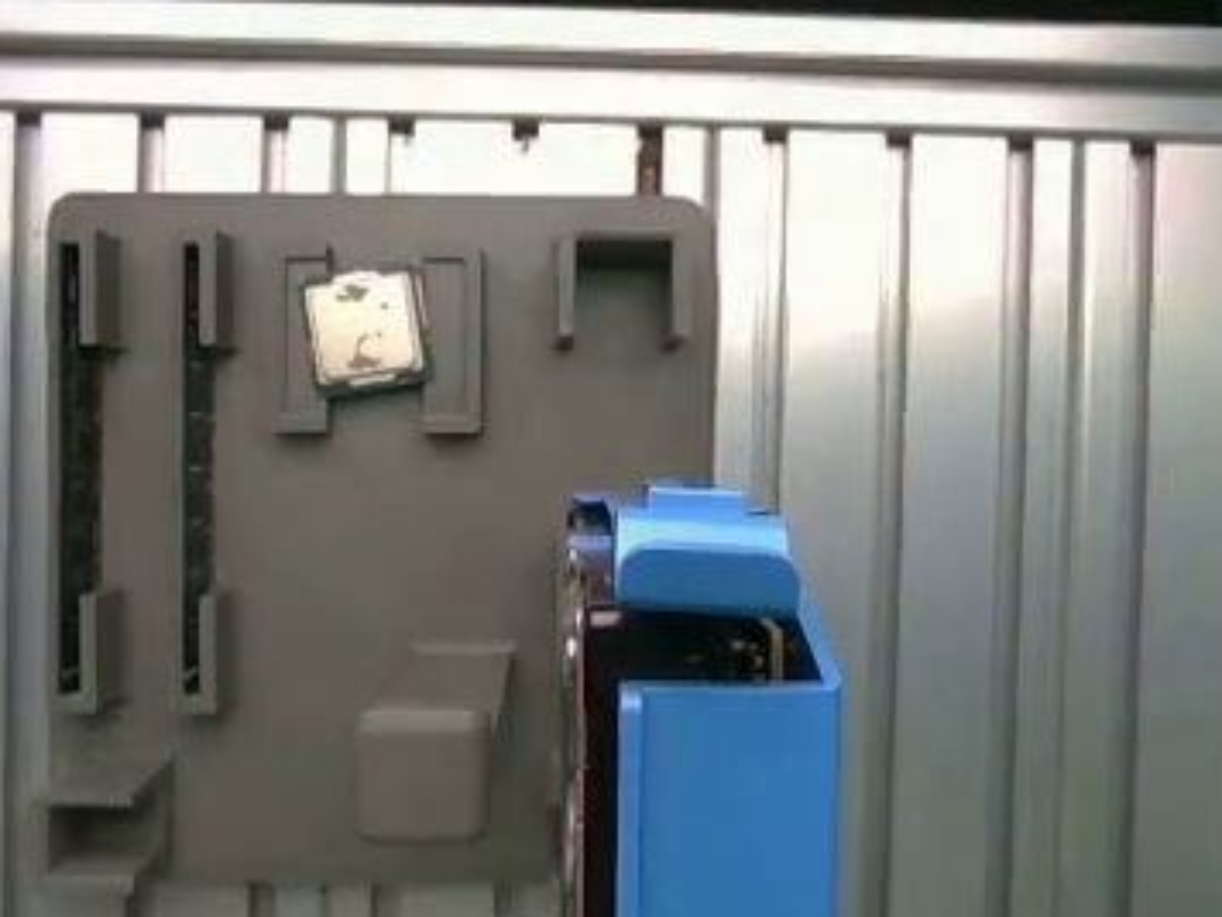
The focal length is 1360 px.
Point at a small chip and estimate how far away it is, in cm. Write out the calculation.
Location: (369, 317)
Opposite edges: (360, 271), (373, 390)
Span in the image = √((373 - 360)² + (390 - 271)²) = 120 px
Actual span ≈ 3.6 cm
Distance = focal length × actual span / span in the image = 1360 × 3.6 / 120 = 40.8 cm
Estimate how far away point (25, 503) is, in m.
0.435
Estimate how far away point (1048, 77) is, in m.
0.440
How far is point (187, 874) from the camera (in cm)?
43.1
